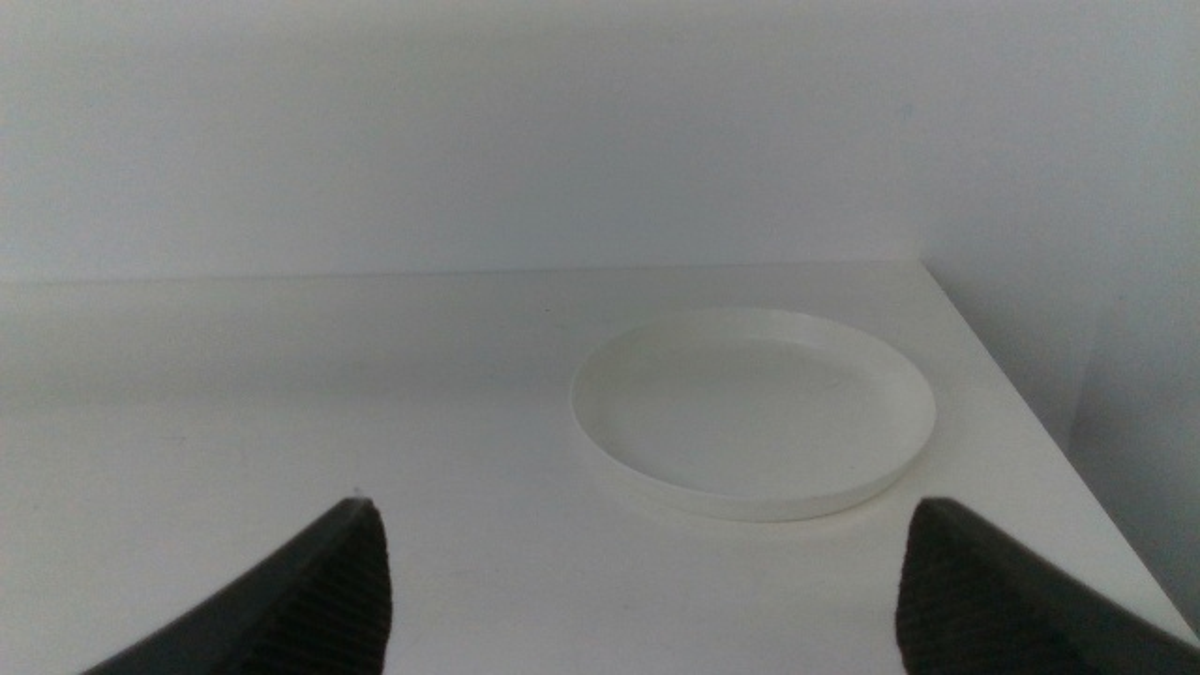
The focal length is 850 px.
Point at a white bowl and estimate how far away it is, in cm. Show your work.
Location: (754, 409)
Edges: (574, 415), (936, 415)
Apparent size = 936 − 574 = 362 px
Real size ≈ 18.4 cm
Distance = focal length × real size / apparent size = 850 × 18.4 / 362 = 43.2 cm
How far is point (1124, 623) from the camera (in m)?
0.083
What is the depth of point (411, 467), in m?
0.432
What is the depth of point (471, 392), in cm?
49.6
